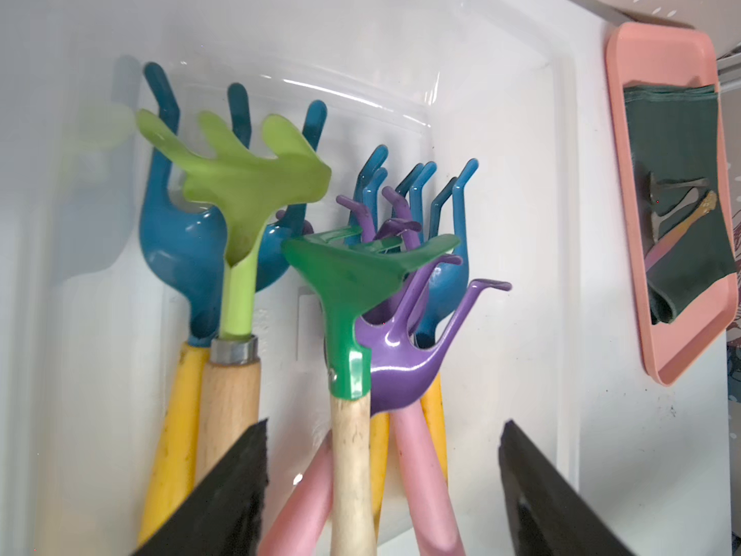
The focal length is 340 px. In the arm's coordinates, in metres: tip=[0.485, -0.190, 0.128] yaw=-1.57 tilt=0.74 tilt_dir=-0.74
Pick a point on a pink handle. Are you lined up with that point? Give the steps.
Pink handle: at (431, 512)
Spot straight below the gripper: (279, 350)
Error right in the picture ≈ 0.071 m
Error up in the picture ≈ -0.081 m
Picture right, in the arm's axes = (cos(yaw), sin(yaw)) = (cos(-1.57), sin(-1.57)) = (0.001, -1.000)
Picture up, in the arm's axes = (-sin(yaw), cos(yaw)) = (1.000, 0.001)
Move = error right × picture right + error up × picture up = 0.071 × (0.001, -1.000) + (-0.081) × (1.000, 0.001) = (-0.081, -0.071) m
Goal = tip + move = (0.485, -0.190) + (-0.081, -0.071) = (0.404, -0.261) m
Distance to move = √((-0.081)² + (-0.071)²) = 0.108 m
Lined up (within 0.02 m)? 0.108 ≥ 0.02, so no
